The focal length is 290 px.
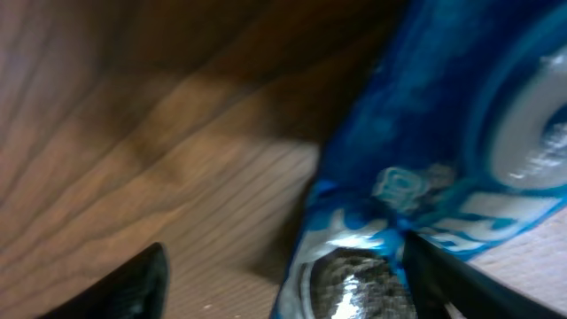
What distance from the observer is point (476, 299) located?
2.24 inches

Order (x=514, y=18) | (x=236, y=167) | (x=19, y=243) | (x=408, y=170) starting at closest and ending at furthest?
(x=514, y=18) < (x=408, y=170) < (x=236, y=167) < (x=19, y=243)

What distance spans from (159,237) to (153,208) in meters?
0.020

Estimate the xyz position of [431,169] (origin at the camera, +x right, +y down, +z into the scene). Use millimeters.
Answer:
(41, 3, 79)

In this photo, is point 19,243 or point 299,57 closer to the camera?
point 299,57

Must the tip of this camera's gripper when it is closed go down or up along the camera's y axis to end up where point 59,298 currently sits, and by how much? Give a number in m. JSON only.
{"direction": "down", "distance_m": 0.063}

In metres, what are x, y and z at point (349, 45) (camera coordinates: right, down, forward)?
(0.018, -0.030, 0.077)

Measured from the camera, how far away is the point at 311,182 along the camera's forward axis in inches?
4.12

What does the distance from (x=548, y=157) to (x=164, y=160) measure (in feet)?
0.384

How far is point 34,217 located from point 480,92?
20.1 centimetres

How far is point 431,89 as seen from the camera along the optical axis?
0.070 m

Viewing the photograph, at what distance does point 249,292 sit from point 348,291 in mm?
65

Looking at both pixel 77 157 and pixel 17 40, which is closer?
pixel 17 40

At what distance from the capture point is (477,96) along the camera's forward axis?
0.066m

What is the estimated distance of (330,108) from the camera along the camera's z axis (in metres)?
0.088

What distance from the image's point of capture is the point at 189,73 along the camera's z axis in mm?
90

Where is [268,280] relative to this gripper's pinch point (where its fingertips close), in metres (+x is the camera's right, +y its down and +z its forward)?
(-0.006, 0.026, 0.048)

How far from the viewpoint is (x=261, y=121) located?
0.310 feet

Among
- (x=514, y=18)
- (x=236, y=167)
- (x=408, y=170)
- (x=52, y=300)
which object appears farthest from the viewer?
(x=52, y=300)

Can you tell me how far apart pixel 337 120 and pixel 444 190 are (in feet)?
0.118

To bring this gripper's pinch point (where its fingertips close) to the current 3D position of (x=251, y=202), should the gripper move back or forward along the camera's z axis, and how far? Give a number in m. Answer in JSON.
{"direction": "forward", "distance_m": 0.021}

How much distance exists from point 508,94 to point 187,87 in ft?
0.284

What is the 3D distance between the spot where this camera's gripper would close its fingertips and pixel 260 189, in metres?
0.029

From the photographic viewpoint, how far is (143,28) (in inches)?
3.33

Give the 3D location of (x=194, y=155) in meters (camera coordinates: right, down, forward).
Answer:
(-0.032, -0.001, 0.108)

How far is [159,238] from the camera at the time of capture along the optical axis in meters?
0.140

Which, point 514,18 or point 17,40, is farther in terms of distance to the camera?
point 17,40
